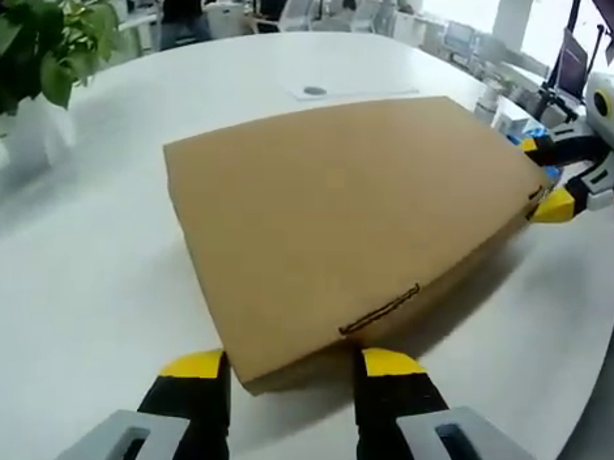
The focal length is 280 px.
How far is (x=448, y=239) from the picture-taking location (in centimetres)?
12.5

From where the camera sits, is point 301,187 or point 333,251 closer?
point 333,251

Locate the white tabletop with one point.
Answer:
(35, 282)

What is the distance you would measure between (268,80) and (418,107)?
35.1 cm

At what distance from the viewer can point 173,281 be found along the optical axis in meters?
0.196

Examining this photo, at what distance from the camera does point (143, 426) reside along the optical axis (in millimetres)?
48

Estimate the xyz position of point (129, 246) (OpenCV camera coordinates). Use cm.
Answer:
(-15.9, 1.5, 21.2)

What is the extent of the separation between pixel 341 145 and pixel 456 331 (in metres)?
0.166

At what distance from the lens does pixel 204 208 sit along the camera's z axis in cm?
12.4

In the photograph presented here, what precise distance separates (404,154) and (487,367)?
17.7cm

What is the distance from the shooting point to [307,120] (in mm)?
175

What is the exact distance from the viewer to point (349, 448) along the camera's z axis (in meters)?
0.131

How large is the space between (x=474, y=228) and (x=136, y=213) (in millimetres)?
282

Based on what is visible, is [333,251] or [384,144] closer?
[333,251]

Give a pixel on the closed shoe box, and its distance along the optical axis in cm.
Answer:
(349, 212), 12.8 cm

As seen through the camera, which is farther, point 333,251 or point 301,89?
point 301,89

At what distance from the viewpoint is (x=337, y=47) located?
0.695m

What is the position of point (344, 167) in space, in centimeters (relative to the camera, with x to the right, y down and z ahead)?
(2.0, -3.4, 14.7)

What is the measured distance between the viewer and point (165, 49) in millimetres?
1929
